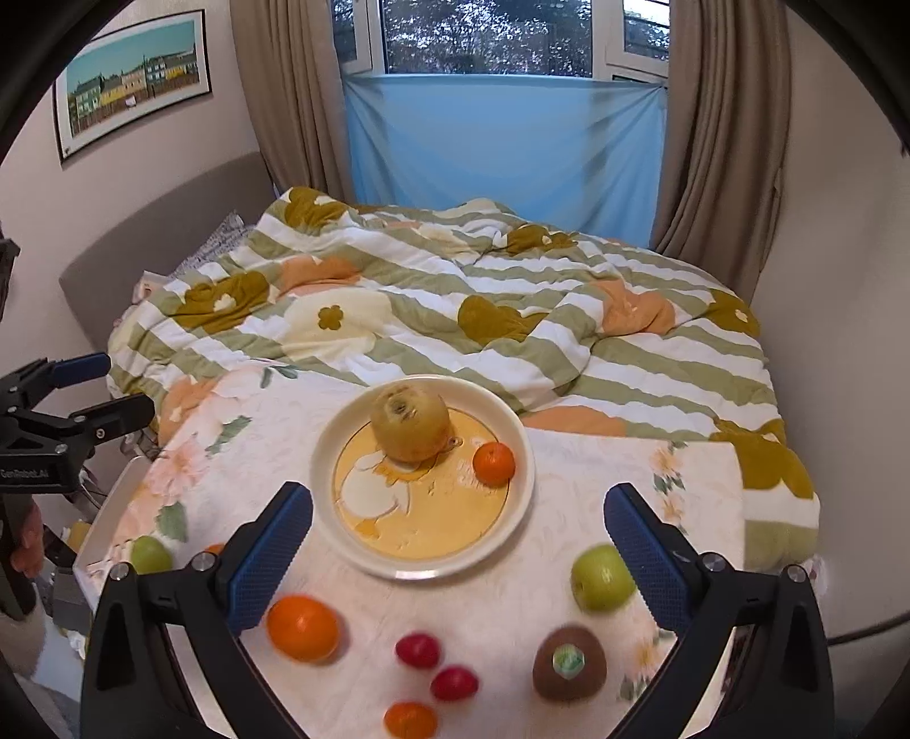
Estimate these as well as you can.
> To slide the orange at pixel 303,629 until it touches the small mandarin at pixel 493,464, which way, left or right, must the orange at pixel 303,629 be pushed as seen in the image?
Right
> For a person facing the camera, which one is on their left, the large yellow-green fruit at pixel 410,421 or the green apple at pixel 602,577?
The green apple
> If the green apple at pixel 602,577 were moved to the other side of the large yellow-green fruit at pixel 410,421, which way would it travel in the picture, right or left?
Left
> Reading the photo as a north-up map, which of the kiwi at pixel 569,663 or the small mandarin at pixel 493,464 would you reach first when walking in from its northern edge?
The small mandarin
